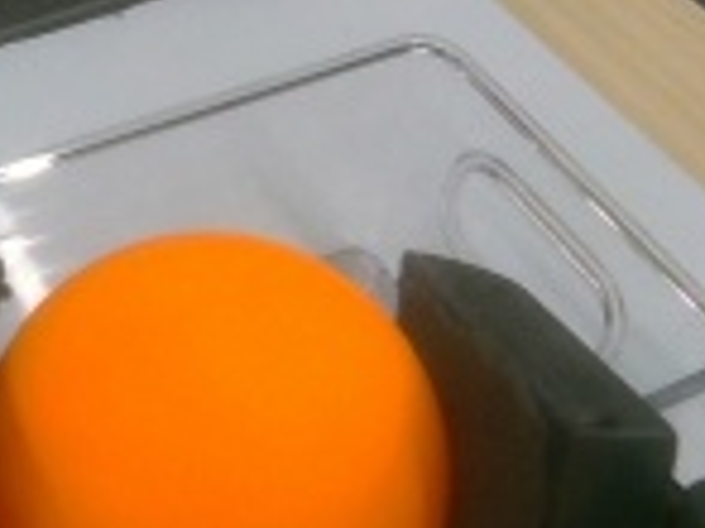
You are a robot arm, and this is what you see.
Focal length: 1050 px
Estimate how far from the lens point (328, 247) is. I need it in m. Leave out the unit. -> 0.295
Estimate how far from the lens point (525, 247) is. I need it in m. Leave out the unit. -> 0.264
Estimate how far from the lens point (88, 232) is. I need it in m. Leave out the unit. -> 0.247
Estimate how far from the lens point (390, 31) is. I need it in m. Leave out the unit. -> 0.370
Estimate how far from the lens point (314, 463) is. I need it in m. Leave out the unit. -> 0.067
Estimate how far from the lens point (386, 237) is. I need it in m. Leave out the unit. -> 0.289
